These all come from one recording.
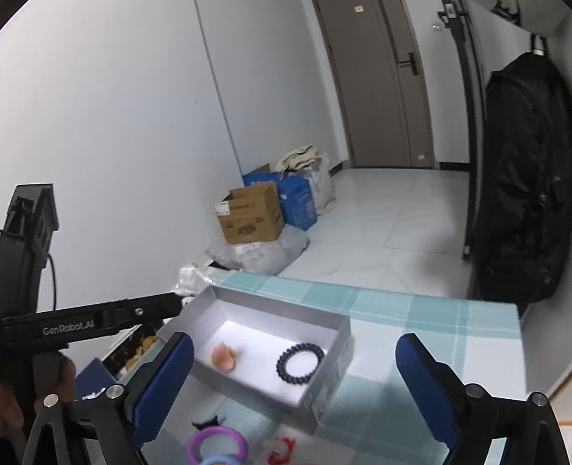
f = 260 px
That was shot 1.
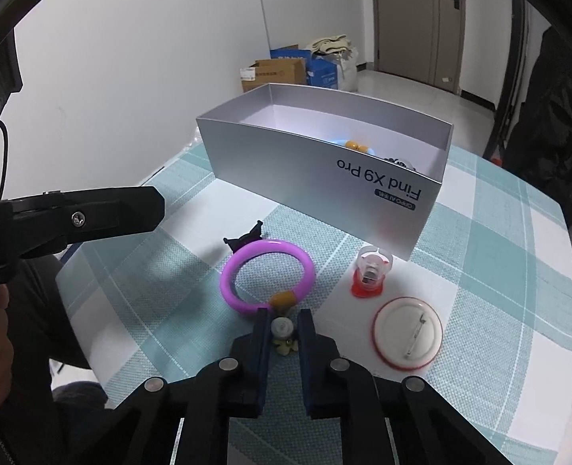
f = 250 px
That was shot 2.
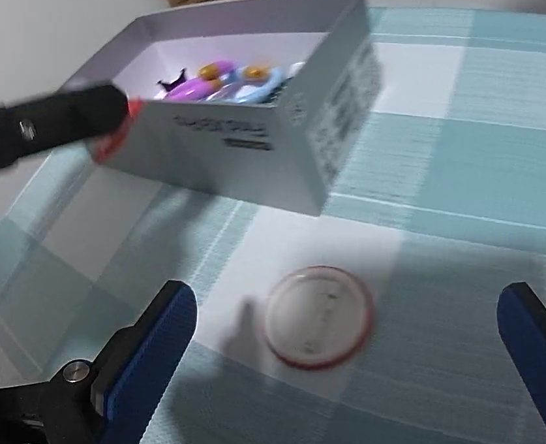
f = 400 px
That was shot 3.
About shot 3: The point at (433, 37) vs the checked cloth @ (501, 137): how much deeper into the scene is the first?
about 6.7 cm

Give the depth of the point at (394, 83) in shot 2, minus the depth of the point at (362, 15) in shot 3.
148.9 cm

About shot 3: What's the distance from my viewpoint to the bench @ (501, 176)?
about 15.3 cm

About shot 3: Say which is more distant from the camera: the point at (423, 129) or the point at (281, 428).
the point at (423, 129)

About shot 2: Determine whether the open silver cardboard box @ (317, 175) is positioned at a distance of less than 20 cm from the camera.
yes

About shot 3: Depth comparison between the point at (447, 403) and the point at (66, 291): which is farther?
the point at (66, 291)

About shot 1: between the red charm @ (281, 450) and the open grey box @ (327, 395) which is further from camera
the open grey box

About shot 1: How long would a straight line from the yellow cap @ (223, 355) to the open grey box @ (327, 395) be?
about 12.4 cm

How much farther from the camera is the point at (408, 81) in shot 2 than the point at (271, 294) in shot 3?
156.4 cm

